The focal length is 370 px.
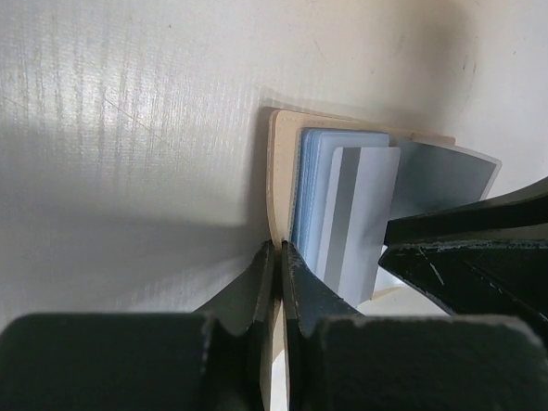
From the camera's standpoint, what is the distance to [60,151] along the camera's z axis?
93 millimetres

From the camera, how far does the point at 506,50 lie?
10.37 inches

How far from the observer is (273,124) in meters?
0.130

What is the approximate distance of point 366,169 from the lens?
0.161m

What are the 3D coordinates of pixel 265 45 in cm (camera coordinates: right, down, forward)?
(-0.3, -5.5, 12.5)

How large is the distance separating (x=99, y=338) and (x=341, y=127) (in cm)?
14.1

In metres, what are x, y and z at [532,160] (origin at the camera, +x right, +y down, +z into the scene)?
(0.292, -0.051, 0.399)

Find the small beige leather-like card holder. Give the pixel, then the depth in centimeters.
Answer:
[280, 164], 13.6 centimeters

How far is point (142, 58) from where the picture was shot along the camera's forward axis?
10.0cm

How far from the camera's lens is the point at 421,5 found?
0.176 metres

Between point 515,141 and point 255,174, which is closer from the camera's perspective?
point 255,174

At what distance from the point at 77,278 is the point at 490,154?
31.8 centimetres

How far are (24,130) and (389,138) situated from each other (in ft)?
0.504

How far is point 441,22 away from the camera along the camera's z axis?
0.633 ft

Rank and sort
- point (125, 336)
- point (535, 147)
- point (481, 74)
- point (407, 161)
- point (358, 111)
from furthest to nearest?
point (535, 147)
point (481, 74)
point (407, 161)
point (358, 111)
point (125, 336)

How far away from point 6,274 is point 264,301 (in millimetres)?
66

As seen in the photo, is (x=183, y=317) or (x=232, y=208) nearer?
(x=183, y=317)

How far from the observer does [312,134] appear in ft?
0.450
